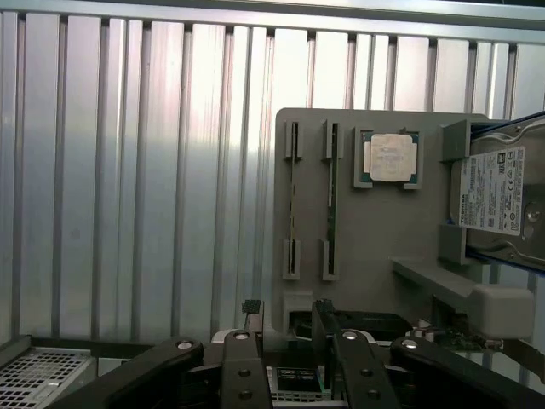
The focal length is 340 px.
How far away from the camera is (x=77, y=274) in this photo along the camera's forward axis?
330mm

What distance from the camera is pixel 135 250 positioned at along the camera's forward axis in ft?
1.08

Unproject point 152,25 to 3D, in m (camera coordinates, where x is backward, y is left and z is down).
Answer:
(-0.324, 0.117, -0.179)

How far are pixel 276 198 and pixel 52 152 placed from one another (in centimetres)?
22.5

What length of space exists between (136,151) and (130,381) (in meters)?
0.28

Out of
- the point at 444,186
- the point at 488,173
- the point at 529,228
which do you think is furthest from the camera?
the point at 444,186

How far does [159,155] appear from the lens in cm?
32.8

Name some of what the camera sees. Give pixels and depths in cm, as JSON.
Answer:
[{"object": "square processor chip", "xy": [391, 158], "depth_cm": 30.7}, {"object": "hard drive", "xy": [498, 195], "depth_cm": 24.9}, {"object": "grey holder", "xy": [400, 230], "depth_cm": 32.2}]

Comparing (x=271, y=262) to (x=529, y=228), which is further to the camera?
(x=271, y=262)

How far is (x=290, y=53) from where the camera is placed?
326mm

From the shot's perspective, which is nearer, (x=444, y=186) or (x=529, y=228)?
(x=529, y=228)

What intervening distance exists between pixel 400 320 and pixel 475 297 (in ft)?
0.28

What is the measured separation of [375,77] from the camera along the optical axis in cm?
32.7

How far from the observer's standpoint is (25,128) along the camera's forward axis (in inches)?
12.83

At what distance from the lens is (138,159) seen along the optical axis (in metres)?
0.33

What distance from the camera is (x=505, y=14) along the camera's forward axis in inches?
12.71

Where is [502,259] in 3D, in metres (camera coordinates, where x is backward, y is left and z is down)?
(-0.249, -0.174, 0.038)

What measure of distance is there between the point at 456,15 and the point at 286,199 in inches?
9.61
